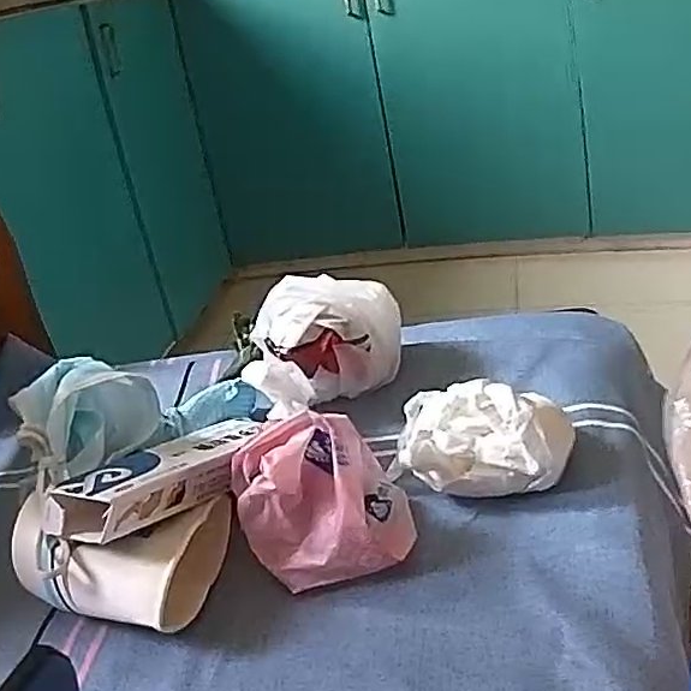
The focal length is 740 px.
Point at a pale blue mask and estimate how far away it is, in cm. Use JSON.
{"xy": [83, 411], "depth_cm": 31.6}
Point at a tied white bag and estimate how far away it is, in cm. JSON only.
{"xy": [329, 321], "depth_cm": 38.3}
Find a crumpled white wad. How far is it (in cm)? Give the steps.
Pixel: (486, 441)
Opposite edges: (404, 425), (569, 457)
Size in the image = √((569 − 404)² + (457 − 425)²) = 168 px
True size ≈ 7.4 cm
Distance from the camera = focal length × true size / size in the image = 740 × 7.4 / 168 = 32.6 cm
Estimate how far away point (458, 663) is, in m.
0.26
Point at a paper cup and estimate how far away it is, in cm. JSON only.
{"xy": [119, 567], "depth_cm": 27.6}
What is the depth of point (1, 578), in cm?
34.5
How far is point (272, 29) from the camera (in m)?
1.39
